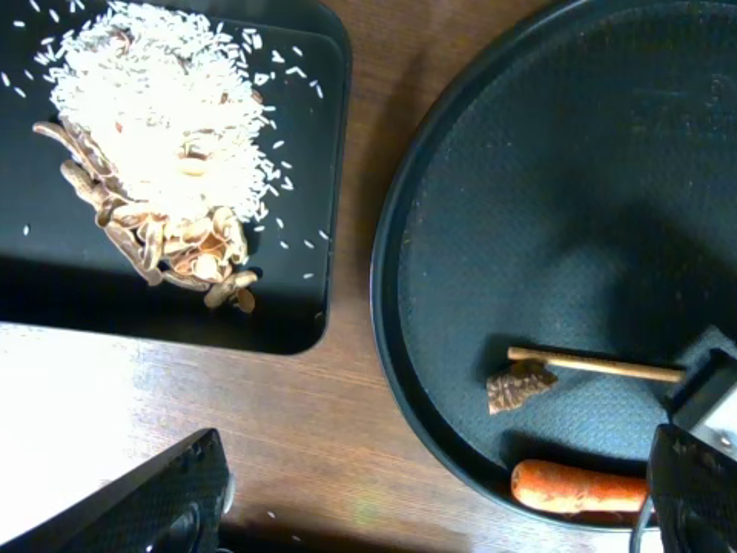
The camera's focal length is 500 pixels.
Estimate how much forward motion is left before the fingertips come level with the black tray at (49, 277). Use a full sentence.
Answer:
The forward offset of the black tray at (49, 277) from the gripper's fingertips along the tool axis is 20.4 cm.
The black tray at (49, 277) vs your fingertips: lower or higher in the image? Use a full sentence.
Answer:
In the image, the black tray at (49, 277) appears higher than the fingertips.
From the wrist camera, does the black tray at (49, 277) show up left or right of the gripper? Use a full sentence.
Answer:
Relative to the end effector, the black tray at (49, 277) falls on the left.
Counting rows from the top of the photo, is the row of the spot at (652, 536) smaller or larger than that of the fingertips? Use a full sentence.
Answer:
The row number is larger for the spot at (652, 536).
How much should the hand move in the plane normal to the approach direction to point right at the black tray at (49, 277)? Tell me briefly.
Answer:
Shift 24.4 cm left and 6.3 cm down.
